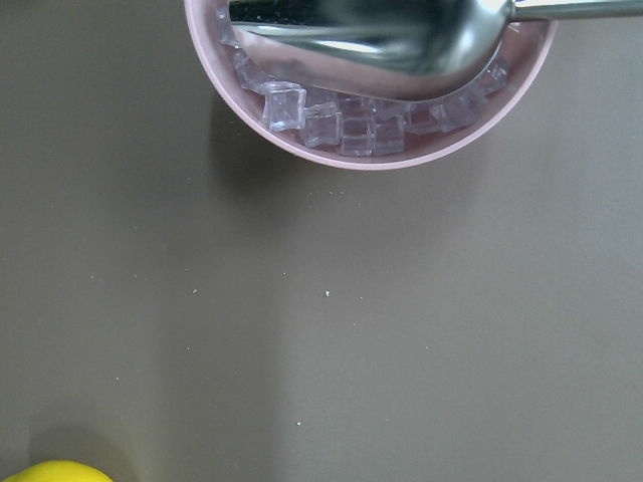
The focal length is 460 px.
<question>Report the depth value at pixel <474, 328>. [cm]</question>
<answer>I'd say 34.7 cm.</answer>
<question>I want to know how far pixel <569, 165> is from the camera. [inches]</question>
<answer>Around 13.5 in.</answer>
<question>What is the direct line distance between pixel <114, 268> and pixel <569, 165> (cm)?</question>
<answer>Looks like 34.8 cm.</answer>
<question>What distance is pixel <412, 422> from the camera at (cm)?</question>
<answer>Around 34.8 cm.</answer>
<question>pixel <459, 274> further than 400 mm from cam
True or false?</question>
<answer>false</answer>
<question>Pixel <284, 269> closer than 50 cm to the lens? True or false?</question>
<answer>true</answer>
